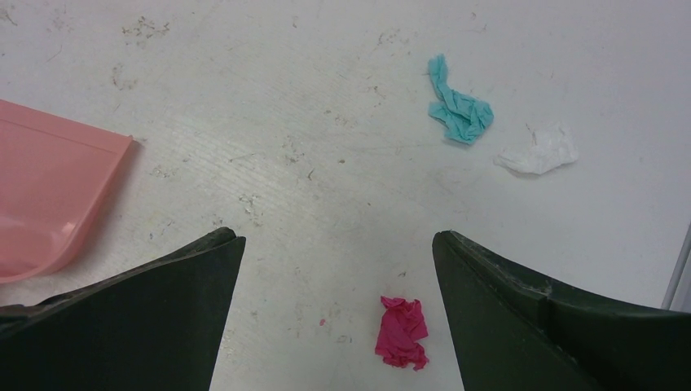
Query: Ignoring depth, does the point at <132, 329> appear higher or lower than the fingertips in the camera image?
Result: Lower.
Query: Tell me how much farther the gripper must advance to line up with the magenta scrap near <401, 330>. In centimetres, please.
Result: 1.0 cm.
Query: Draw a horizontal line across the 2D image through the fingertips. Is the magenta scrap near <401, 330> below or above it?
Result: Below.
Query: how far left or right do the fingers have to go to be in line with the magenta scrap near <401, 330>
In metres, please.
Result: 0.047 m to the right.
